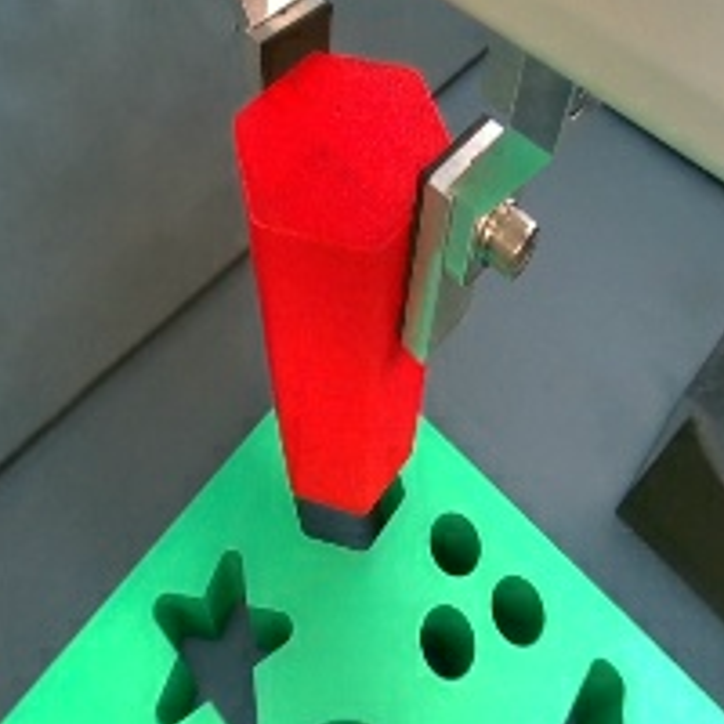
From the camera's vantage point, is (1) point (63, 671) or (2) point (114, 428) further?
(2) point (114, 428)

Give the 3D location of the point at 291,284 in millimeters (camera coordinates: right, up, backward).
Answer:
(-15, 12, -121)

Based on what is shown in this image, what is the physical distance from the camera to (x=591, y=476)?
324mm

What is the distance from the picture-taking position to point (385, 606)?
233mm

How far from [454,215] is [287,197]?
34 millimetres

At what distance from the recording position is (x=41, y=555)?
278 millimetres

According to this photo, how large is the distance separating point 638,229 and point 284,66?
0.353m

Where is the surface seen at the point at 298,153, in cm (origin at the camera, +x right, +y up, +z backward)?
(-1.4, 3.4, -12.2)

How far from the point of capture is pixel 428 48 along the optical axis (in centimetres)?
48.3

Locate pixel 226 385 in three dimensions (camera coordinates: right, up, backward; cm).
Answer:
(-8.1, -1.0, -33.2)

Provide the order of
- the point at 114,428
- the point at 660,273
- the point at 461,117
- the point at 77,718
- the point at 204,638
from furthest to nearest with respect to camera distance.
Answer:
the point at 461,117 → the point at 660,273 → the point at 114,428 → the point at 204,638 → the point at 77,718

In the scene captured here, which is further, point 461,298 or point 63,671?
point 63,671

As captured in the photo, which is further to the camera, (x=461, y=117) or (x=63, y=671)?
(x=461, y=117)

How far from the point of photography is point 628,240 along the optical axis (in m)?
0.410

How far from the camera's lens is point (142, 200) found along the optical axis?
33.1cm

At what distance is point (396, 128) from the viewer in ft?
0.414

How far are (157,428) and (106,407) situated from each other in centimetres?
3.3

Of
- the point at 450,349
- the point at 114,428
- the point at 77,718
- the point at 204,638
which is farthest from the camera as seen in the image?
the point at 450,349

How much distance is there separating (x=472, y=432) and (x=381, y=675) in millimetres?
138

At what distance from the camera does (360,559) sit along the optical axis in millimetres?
240

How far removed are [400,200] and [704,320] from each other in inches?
13.43

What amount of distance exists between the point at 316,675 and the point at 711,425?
0.255 m

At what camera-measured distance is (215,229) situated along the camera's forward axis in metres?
0.362
